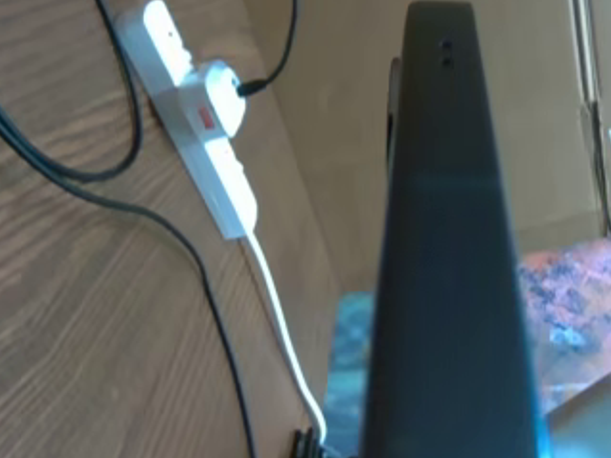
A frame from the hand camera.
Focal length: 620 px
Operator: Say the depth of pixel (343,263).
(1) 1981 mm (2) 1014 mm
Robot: (2)
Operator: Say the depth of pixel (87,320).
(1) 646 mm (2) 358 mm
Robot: (2)
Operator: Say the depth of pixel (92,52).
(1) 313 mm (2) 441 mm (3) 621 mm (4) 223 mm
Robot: (2)
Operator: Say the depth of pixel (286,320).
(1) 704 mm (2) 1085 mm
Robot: (1)
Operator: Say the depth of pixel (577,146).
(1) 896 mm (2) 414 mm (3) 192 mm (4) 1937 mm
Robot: (1)
